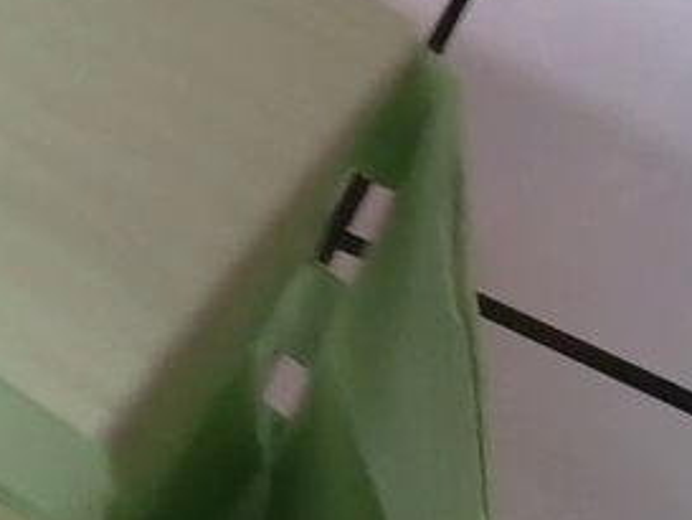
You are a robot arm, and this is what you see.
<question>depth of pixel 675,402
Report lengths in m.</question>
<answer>0.172 metres or so.</answer>
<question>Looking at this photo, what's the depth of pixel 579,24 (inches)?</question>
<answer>It's roughly 8.1 inches from the lens.</answer>
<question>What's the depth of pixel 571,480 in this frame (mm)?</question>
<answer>It's about 164 millimetres away.</answer>
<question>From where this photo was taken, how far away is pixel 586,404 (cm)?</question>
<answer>It's about 17.0 centimetres away.</answer>
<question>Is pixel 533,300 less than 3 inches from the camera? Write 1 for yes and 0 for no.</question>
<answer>0</answer>
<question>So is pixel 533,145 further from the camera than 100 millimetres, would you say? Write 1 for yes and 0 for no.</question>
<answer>1</answer>
